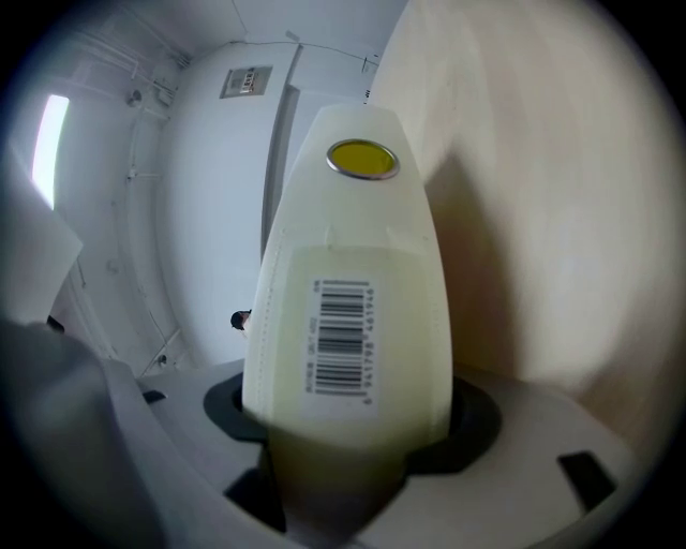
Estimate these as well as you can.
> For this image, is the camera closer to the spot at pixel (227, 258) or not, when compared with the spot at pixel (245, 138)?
No.
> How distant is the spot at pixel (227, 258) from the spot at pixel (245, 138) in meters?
1.39
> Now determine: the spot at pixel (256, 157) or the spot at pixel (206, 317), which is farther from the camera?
spot at pixel (206, 317)
